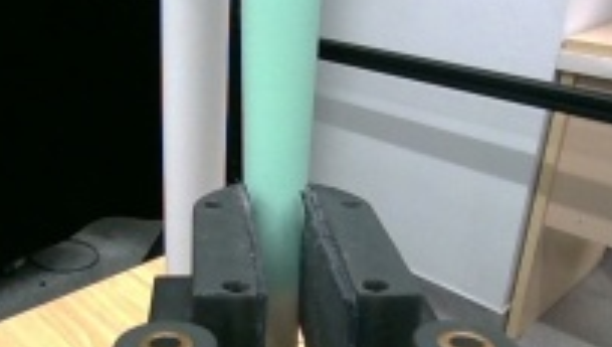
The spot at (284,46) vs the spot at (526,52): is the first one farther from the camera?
Nope

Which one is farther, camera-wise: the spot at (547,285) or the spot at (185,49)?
The spot at (547,285)

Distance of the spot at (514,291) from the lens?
5.4 feet

